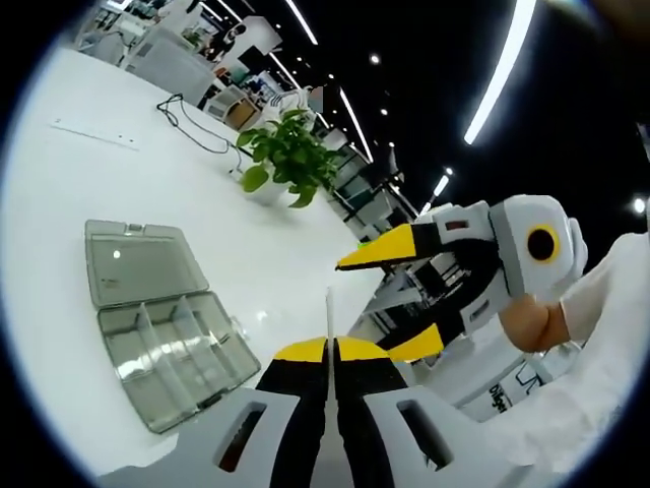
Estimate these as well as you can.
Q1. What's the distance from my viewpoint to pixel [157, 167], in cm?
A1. around 33.0 cm

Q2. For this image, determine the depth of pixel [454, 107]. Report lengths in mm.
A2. around 2411 mm

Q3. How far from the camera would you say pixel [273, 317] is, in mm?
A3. around 363 mm

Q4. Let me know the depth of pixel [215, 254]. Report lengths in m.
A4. around 0.349 m

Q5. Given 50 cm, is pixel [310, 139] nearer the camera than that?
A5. no

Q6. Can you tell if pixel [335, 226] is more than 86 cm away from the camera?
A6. yes

